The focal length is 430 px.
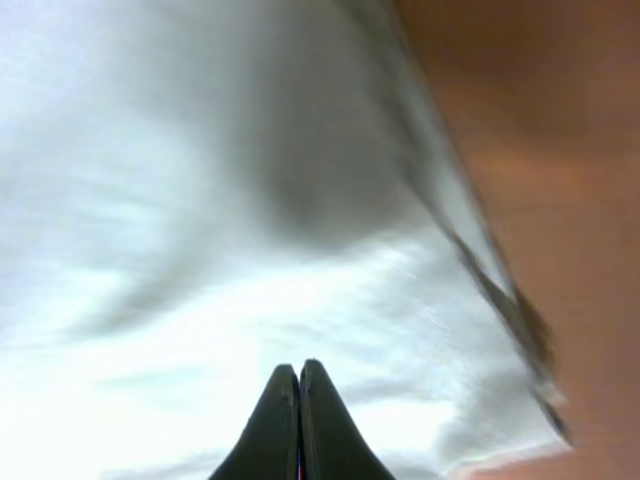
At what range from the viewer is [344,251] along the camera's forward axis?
160mm

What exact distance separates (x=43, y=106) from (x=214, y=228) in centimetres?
7.4

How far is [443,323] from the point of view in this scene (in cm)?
16.6

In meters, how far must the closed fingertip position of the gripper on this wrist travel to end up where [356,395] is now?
0.09

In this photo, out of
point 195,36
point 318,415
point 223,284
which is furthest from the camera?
point 223,284

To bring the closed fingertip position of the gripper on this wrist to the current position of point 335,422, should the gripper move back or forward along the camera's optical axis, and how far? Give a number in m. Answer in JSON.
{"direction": "back", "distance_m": 0.024}

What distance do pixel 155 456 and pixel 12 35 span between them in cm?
17.3

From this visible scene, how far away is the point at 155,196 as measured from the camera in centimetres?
15.6

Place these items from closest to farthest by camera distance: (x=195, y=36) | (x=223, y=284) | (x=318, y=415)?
(x=318, y=415) → (x=195, y=36) → (x=223, y=284)

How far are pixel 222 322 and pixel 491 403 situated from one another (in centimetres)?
11.1

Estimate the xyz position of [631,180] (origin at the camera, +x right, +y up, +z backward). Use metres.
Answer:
(0.106, 0.020, -0.153)

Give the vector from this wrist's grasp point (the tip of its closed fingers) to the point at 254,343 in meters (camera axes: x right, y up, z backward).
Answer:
(-0.021, -0.006, -0.075)

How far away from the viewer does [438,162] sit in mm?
152

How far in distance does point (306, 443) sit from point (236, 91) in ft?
0.39

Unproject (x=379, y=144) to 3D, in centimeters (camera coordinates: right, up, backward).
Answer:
(2.0, 3.3, -15.1)

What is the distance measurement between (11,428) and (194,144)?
0.497 ft

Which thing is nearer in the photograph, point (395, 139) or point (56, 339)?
point (395, 139)

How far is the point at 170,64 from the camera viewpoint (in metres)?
0.14

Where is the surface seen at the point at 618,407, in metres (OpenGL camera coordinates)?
(0.115, -0.065, -0.173)

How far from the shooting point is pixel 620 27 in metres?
0.14

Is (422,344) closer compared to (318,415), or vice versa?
(318,415)

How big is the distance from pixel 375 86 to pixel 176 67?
0.07 metres

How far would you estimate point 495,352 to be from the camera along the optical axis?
0.17 m

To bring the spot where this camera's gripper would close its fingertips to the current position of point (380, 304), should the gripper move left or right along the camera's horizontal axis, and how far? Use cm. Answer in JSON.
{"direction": "right", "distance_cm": 2.8}

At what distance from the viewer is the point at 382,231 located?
15.8 centimetres

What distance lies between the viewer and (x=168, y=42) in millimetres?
143
